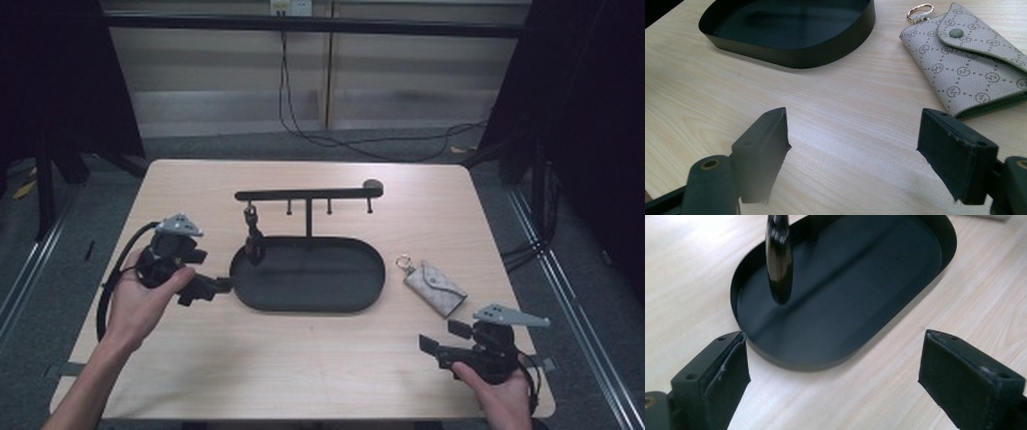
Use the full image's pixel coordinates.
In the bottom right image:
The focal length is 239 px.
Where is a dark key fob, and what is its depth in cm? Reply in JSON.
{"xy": [779, 249], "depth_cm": 17.2}
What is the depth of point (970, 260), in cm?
31.4
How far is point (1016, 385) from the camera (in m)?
0.063
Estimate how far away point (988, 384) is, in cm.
6.5
